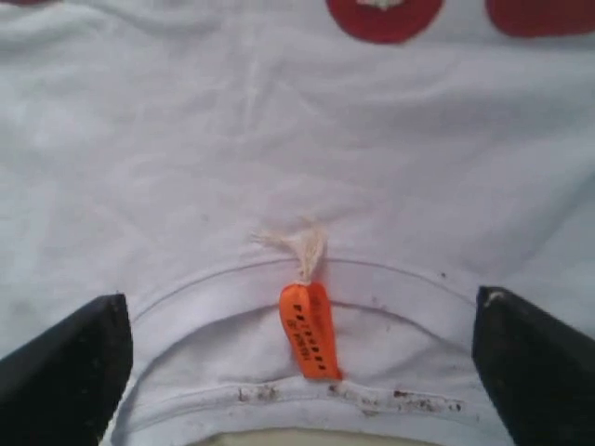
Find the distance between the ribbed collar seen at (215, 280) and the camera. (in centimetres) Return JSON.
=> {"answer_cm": 18.4}
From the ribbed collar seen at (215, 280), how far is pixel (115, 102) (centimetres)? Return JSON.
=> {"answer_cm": 7.7}
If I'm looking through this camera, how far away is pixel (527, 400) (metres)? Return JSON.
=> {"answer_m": 0.095}
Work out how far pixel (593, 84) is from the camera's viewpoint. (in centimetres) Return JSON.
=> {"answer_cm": 14.8}
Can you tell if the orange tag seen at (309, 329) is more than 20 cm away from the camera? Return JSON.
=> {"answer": false}
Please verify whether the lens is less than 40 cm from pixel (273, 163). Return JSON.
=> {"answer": true}
